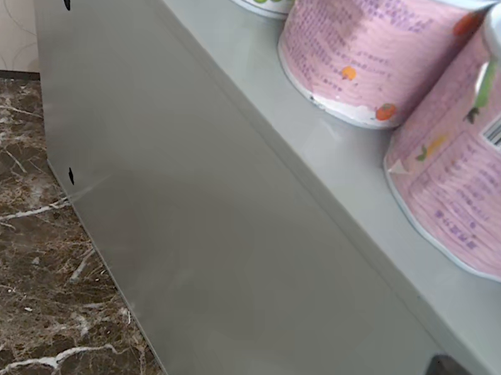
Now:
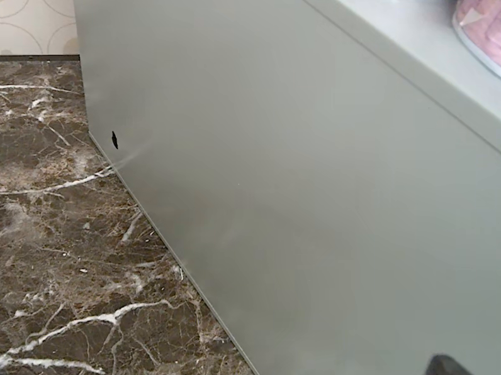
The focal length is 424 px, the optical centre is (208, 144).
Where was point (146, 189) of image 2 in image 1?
[99, 227]
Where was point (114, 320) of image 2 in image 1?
[55, 363]
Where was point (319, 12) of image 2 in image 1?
[261, 135]
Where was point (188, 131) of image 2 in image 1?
[140, 194]
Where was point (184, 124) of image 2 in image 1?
[136, 185]
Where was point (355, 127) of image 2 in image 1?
[289, 246]
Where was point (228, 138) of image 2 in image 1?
[175, 213]
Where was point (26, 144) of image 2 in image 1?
out of view
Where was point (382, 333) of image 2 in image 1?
out of view
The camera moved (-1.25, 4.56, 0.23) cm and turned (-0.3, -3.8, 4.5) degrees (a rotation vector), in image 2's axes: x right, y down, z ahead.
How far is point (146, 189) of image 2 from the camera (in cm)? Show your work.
In image 1: (99, 227)
Lens distortion: small, but non-square pixels can throw off triangulation
Estimated depth: about 45.5 cm
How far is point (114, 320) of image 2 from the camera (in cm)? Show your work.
In image 1: (55, 363)
Lens distortion: small, but non-square pixels can throw off triangulation
Estimated depth: about 42.1 cm
